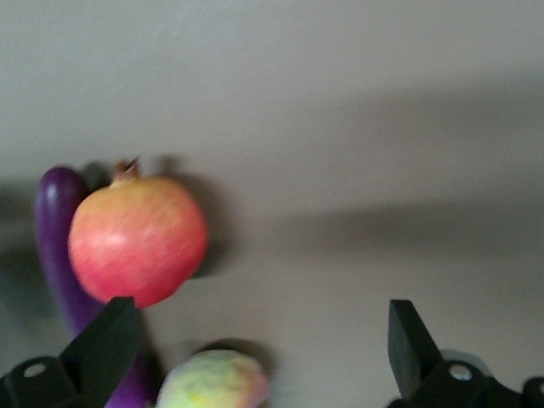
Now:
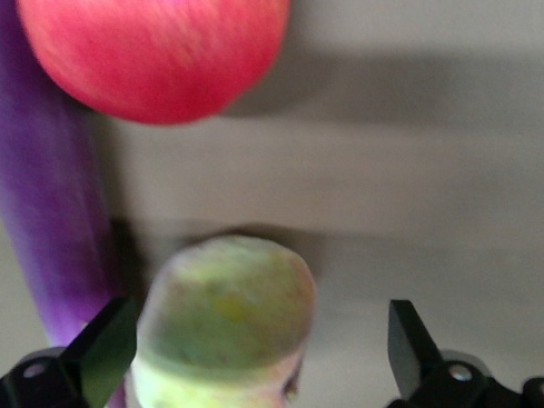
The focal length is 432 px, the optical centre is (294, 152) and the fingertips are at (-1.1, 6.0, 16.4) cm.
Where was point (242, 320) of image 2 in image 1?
[205, 404]
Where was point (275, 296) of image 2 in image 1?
[225, 388]
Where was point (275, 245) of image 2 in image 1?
[233, 353]
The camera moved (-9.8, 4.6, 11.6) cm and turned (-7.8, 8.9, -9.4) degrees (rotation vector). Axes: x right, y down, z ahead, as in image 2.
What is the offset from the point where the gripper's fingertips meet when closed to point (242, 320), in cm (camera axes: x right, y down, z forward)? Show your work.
Same point in image 1: (205, 404)
Lens distortion: small
Without the rotation = (205, 404) rotated by (7.8, -8.9, 9.4) degrees = (105, 319)
Parallax in x = 105 - 242 = -137 px
Pixels from centre = 105 - 294 = -189 px
Depth = (focal length * move right - pixels from centre * move ahead) / parallax = (432 * (-9.8) - (-189) * 11.6) / (-137) = (-4233.6 - (-2192.4)) / (-137) = -2041.2 / (-137) = 14.9 cm
Right of the camera = (x - centre x) * depth / focal length = (242 - 294) * 14.9 / 432 = -1.8 cm
Down from the camera = (y - centre y) * depth / focal length = (320 - 152) * 14.9 / 432 = 5.8 cm
Offset = (right, down, depth) - fingertips = (-1.8, 5.8, 14.9) - (-1.1, 6.0, 16.4) = (-0.7, -0.2, -1.5) cm
Between the fingers? yes
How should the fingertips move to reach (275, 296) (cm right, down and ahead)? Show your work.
Same point in image 1: (225, 388)
Lens distortion: small
Without the rotation = (225, 388) rotated by (7.8, -8.9, 9.4) degrees = (128, 306)
Parallax in x = 128 - 275 = -147 px
Pixels from centre = 128 - 294 = -166 px
Depth = (focal length * move right - pixels from centre * move ahead) / parallax = (432 * (-9.8) - (-166) * 11.6) / (-147) = (-4233.6 - (-1925.6)) / (-147) = -2308 / (-147) = 15.7 cm
Right of the camera = (x - centre x) * depth / focal length = (275 - 294) * 15.7 / 432 = -0.7 cm
Down from the camera = (y - centre y) * depth / focal length = (296 - 152) * 15.7 / 432 = 5.2 cm
Offset = (right, down, depth) - fingertips = (-0.7, 5.2, 15.7) - (-1.1, 6.0, 16.4) = (0.4, -0.8, -0.7) cm
Between the fingers? yes
